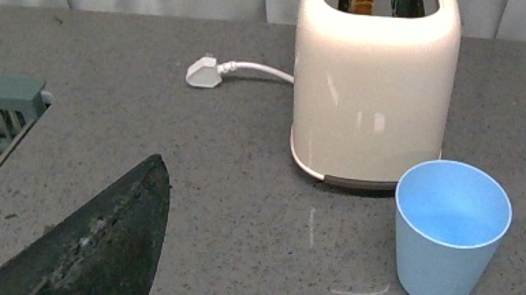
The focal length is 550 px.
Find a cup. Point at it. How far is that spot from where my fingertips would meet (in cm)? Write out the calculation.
Where the fingertips would meet: at (390, 191), depth ≈ 10.2 cm
Cup: at (454, 208), depth ≈ 41.1 cm
Forward = object depth - fingertip depth = 41.1 - 10.2 = 30.9 cm
Right of the fingertips ≈ 7.5 cm
Down from the fingertips ≈ 7.8 cm
Distance = √(forward² + right² + down²) = √(30.9² + 7.5² + 7.8²) = 32.7 cm
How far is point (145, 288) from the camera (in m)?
0.091
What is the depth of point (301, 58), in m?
0.427
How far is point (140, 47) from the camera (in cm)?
66.4
